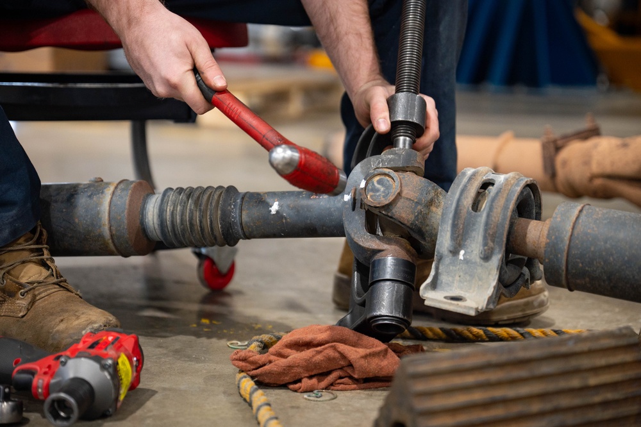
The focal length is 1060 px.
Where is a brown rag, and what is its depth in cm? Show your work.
Location: (324, 360)
Endpoints: (231, 361), (422, 350)
Apparent size = sqrt((422 - 231)^2 + (361 - 350)^2) = 191 px
True size ≈ 23.4 cm
Distance from the camera = focal length * true size / apparent size = 1060 * 23.4 / 191 = 129.9 cm
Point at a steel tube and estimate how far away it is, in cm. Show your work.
Location: (95, 218)
Endpoints: (41, 215), (139, 221)
Apparent size = sqrt((139 - 41)^2 + (221 - 215)^2) = 98 px
True size ≈ 13.3 cm
Distance from the camera = focal length * true size / apparent size = 1060 * 13.3 / 98 = 143.9 cm
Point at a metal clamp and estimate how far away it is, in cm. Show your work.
Location: (481, 242)
Endpoints: (459, 312), (504, 175)
Apparent size = sqrt((504 - 459)^2 + (312 - 175)^2) = 144 px
True size ≈ 16.7 cm
Distance from the camera = focal length * true size / apparent size = 1060 * 16.7 / 144 = 122.9 cm
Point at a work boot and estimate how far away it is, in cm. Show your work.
Location: (490, 317)
Endpoints: (334, 279), (545, 309)
Apparent size = sqrt((545 - 334)^2 + (309 - 279)^2) = 213 px
True size ≈ 31.2 cm
Distance from the camera = focal length * true size / apparent size = 1060 * 31.2 / 213 = 155.3 cm
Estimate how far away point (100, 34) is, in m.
1.54
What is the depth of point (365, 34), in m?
1.56
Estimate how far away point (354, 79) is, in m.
1.53
